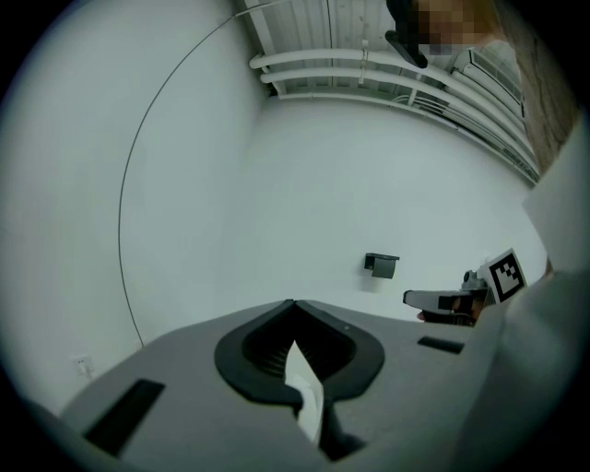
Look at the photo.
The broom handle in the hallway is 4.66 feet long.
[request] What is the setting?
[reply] A white-walled room with exposed ceiling pipes
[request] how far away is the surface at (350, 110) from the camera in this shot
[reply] about 1.069 metres
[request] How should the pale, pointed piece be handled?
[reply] Grip it gently, avoiding its pointed tip
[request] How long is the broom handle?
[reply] 4.66 feet
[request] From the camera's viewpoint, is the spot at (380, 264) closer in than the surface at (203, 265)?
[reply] yes
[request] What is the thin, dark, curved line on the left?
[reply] It looks like a cable or cord hanging along the white wall.
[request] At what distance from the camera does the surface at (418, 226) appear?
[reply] about 0.801 metres
